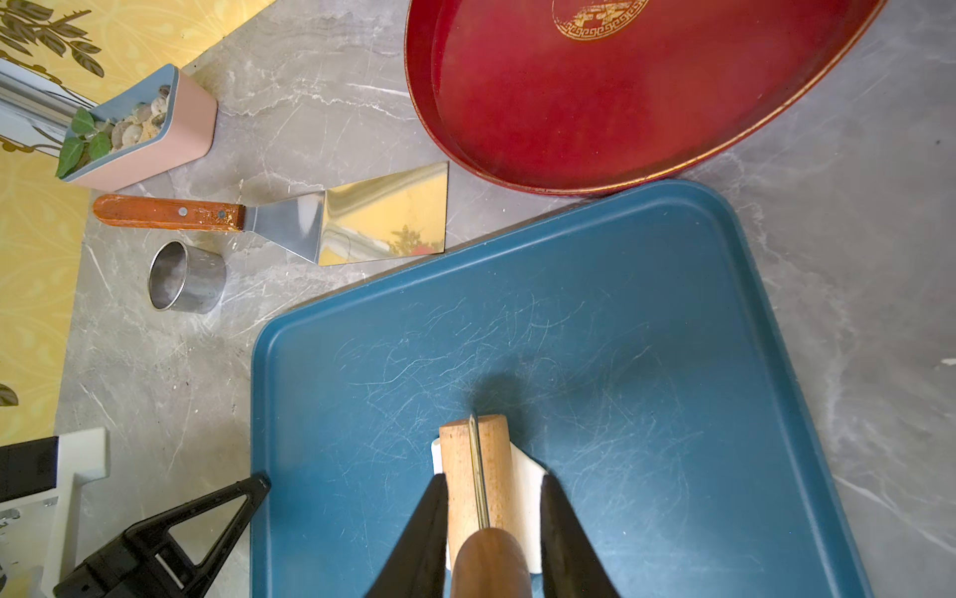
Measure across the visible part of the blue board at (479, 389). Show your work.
Real size: about 37.5 cm
Opposite edges: (252, 389), (798, 389)
Size in pixels = 798 - 252 = 546 px
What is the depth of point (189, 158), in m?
0.39
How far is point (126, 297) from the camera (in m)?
0.40
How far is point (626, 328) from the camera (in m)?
0.19
